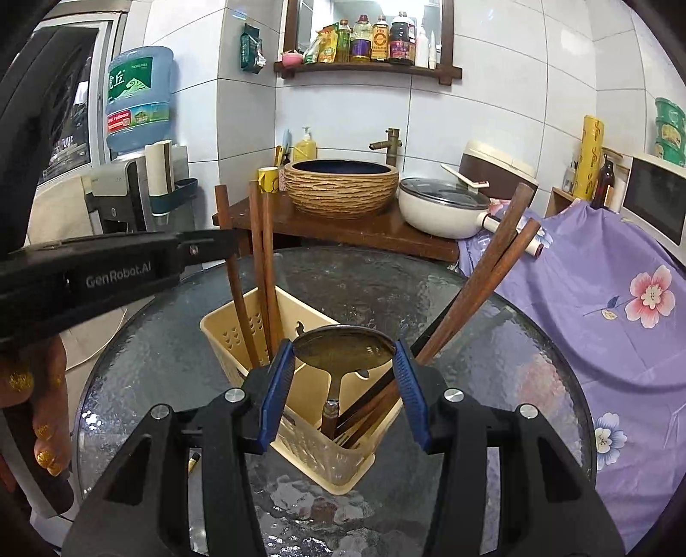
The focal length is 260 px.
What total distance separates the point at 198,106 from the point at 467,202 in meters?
0.935

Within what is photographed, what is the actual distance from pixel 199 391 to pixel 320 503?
0.202 metres

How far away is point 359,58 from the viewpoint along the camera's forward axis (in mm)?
757

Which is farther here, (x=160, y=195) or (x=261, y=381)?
(x=160, y=195)

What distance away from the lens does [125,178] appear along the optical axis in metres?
0.563

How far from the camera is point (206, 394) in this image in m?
0.279

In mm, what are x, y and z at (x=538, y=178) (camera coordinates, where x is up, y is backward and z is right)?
(434, -866, 860)

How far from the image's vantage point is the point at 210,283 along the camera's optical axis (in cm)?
48.9

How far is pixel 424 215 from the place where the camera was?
680mm

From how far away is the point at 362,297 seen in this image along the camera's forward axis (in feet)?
1.564

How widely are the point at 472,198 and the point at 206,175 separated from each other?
0.897 m

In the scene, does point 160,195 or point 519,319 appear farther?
point 160,195

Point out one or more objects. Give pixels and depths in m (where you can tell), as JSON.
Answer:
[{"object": "wooden-handled metal spoon", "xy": [343, 354], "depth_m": 0.124}, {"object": "round textured-glass table", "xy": [493, 343]}, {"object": "cream plastic utensil caddy", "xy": [300, 377], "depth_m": 0.184}]

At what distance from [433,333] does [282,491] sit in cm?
21.8

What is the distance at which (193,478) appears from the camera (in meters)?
0.181

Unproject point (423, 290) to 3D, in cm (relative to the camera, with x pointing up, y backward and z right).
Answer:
(-2.8, -50.4, 15.8)

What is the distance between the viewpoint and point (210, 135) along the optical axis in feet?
2.422

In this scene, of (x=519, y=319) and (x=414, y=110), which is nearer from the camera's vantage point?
(x=519, y=319)
